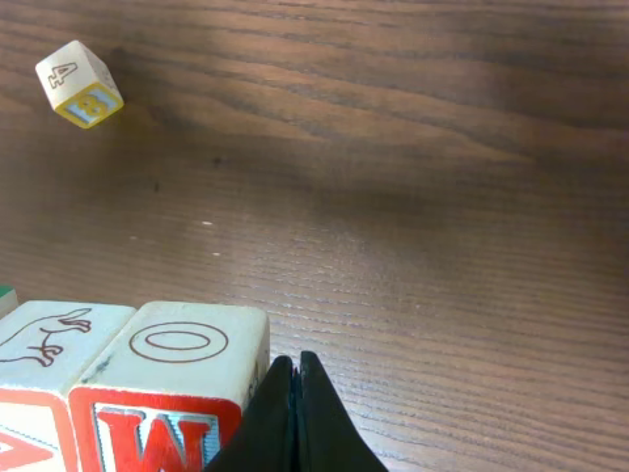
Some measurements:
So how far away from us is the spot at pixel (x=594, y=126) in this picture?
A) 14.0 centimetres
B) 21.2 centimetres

B)

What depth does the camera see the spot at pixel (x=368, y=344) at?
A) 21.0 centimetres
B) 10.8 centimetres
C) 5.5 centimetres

A)

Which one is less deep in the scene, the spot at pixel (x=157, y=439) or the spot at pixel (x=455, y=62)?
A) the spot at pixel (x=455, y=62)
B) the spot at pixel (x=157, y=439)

B)

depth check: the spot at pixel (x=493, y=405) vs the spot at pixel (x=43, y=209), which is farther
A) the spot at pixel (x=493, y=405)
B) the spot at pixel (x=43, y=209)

B)

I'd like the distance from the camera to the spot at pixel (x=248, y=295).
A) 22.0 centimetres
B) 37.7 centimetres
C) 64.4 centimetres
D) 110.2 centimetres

A)

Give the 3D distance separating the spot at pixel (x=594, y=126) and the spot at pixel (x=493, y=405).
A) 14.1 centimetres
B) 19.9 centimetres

A)

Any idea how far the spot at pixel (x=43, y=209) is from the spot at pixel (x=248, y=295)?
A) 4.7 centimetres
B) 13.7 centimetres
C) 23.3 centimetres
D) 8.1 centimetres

B)

